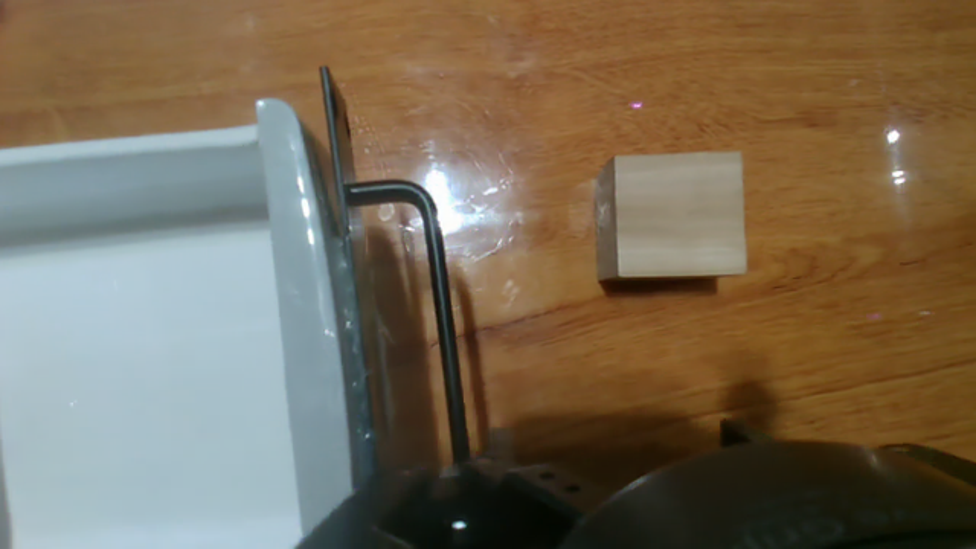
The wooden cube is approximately 0.070 m in width.
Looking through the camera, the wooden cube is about 0.324 m away.
